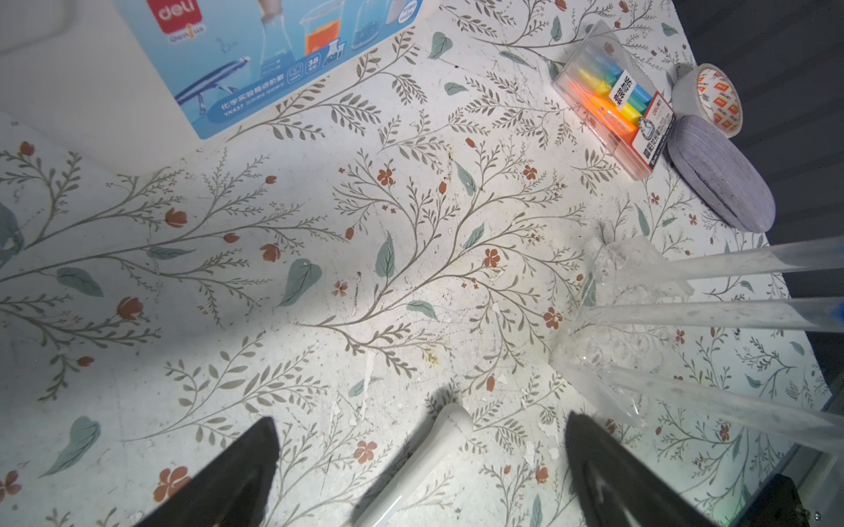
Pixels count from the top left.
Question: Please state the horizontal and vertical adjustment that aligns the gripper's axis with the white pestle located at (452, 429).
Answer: It's 2.2 centimeters to the right and 9.1 centimeters down in the gripper's frame.

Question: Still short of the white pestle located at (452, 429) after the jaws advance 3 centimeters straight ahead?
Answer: Yep.

